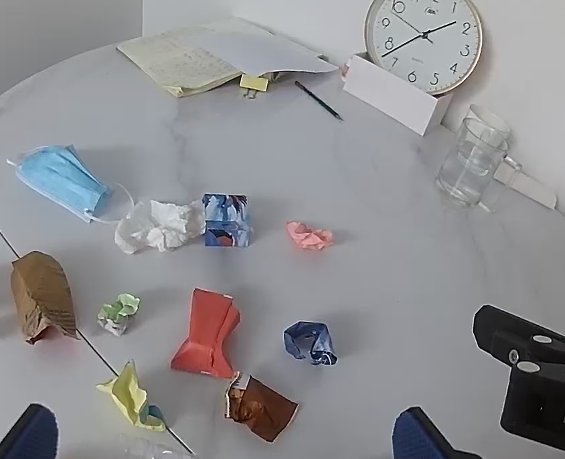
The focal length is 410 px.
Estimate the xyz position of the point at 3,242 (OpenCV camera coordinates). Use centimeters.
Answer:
(-32.4, 0.3, 40.4)

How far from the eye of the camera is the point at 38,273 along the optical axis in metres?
0.339

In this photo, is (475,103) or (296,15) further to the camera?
(296,15)

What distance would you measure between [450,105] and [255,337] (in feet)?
2.221

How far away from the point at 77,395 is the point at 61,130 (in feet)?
1.429

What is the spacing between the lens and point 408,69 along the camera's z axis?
76.4 centimetres

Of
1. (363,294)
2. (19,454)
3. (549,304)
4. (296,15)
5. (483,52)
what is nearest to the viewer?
(19,454)

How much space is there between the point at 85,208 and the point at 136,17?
105.7 centimetres

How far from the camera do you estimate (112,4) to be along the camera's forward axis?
109.6 cm

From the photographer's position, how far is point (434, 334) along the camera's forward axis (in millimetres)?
436

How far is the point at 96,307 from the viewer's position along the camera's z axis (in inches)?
14.70

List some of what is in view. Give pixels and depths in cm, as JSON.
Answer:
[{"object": "round table", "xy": [432, 294], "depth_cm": 47.7}]

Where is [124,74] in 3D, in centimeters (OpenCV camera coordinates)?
(-29.1, -31.3, 72.4)

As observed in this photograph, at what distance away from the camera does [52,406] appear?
0.293 meters

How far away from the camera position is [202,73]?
0.725 m

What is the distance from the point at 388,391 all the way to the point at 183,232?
10.58 inches

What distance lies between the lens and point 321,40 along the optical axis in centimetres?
92.4

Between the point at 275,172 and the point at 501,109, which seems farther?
the point at 501,109
